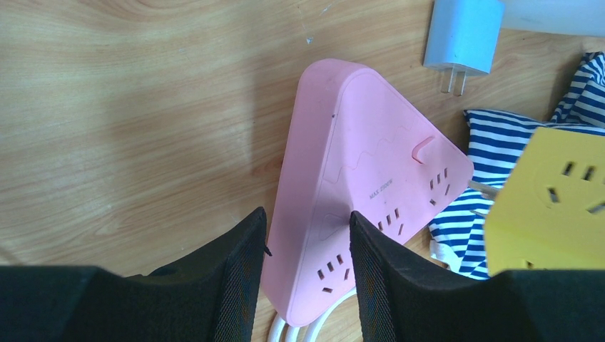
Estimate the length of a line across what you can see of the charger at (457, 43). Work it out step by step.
Real size ≈ 4.2 cm
Edge pixels: (428, 38), (494, 51)
Size in the image = √((494 − 428)² + (51 − 38)²) = 67 px
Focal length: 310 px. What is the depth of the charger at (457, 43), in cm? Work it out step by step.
Distance from the camera = focal length × real size / size in the image = 310 × 4.2 / 67 = 19.4 cm
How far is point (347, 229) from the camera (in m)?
0.155
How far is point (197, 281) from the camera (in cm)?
6.0
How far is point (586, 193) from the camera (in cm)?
11.2
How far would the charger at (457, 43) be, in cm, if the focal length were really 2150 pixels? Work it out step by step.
Distance from the camera = focal length × real size / size in the image = 2150 × 4.2 / 67 = 134.8 cm
